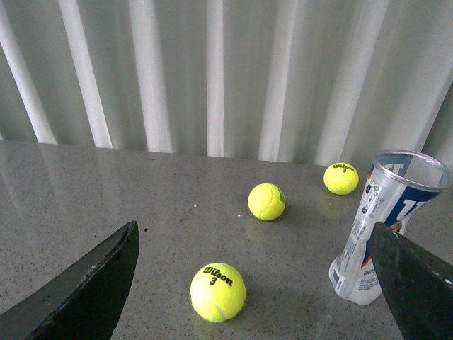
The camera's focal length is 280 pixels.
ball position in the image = (218, 292)
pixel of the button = Not in this picture
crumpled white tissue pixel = Not in the image
